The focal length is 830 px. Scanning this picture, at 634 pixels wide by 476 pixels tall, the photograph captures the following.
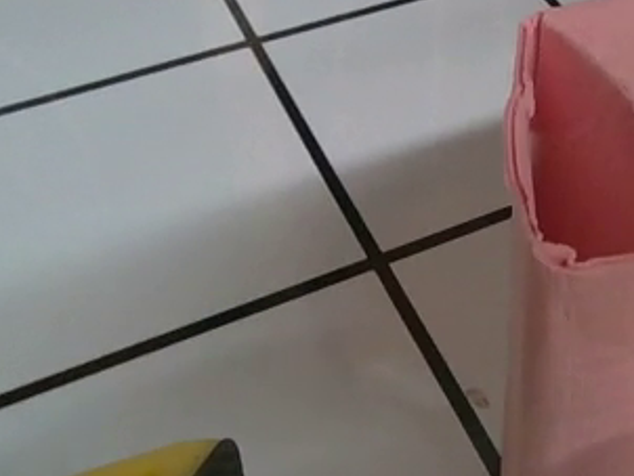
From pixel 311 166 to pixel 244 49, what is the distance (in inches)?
2.35

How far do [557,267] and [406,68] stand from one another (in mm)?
182

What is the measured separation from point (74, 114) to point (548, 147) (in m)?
0.18

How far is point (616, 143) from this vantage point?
9.4 cm

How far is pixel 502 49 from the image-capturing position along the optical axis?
25.8 cm

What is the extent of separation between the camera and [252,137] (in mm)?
241

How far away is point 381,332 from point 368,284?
14 mm

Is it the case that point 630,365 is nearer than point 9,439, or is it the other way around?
point 630,365

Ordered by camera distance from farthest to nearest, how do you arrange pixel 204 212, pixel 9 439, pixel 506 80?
pixel 506 80
pixel 204 212
pixel 9 439

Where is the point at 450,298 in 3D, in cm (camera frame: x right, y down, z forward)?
(3.2, 1.4, 19.8)

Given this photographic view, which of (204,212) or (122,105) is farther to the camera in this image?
(122,105)

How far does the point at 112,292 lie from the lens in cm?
20.9

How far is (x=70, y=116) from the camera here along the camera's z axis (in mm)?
253

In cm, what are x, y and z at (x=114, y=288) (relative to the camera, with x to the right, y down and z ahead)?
(-4.8, 1.2, 21.0)

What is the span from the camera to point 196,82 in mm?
259

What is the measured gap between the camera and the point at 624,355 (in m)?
0.09

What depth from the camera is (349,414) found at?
0.18 m

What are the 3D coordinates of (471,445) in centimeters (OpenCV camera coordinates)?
(3.2, 4.3, 17.4)

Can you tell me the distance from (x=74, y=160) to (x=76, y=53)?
0.05 metres

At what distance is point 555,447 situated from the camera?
100mm

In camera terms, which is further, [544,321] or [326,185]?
[326,185]

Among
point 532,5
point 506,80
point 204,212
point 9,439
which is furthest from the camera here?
point 532,5

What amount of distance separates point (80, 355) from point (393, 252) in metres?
0.08
